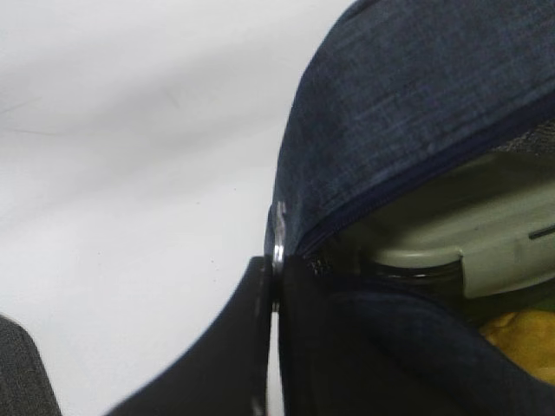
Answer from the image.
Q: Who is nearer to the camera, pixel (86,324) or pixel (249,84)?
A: pixel (86,324)
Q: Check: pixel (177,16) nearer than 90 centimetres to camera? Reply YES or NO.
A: YES
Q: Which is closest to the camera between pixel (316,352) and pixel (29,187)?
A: pixel (316,352)
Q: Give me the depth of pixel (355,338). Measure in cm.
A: 7.8 centimetres
